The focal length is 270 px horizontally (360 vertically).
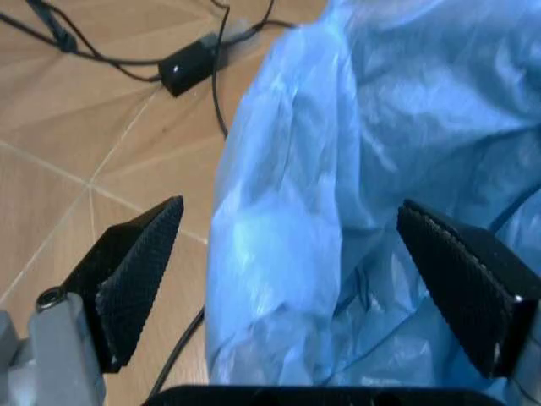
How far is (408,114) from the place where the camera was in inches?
6.72

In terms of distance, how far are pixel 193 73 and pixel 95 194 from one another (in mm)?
226

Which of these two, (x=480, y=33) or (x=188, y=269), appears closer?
(x=480, y=33)

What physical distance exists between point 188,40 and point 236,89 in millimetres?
157

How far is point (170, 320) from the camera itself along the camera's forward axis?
1.059 feet

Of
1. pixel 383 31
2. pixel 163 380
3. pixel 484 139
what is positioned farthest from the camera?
pixel 163 380

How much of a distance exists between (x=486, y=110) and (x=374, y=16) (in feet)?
0.281

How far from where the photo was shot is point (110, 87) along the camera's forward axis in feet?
1.620

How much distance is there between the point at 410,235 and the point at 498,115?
0.110 meters

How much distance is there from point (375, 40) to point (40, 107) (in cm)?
55.4

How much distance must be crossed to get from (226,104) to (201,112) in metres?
0.047

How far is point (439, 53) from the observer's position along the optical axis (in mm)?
158

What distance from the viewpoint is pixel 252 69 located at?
541 mm

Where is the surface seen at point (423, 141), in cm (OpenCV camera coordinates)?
(9.9, -3.1, 17.7)

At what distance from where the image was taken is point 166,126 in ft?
1.509

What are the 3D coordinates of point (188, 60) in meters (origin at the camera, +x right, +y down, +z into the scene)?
(-0.148, -0.197, 0.496)

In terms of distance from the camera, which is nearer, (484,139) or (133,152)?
(484,139)

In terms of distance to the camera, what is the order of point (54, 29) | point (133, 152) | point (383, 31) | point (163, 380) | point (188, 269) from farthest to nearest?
1. point (54, 29)
2. point (133, 152)
3. point (188, 269)
4. point (163, 380)
5. point (383, 31)

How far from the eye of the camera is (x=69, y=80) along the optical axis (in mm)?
498

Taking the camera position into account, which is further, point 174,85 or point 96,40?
point 96,40

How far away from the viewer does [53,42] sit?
544 mm

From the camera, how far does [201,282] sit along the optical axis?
34.6 cm

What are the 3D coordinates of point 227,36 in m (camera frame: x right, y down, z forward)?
(-0.089, -0.264, 0.570)
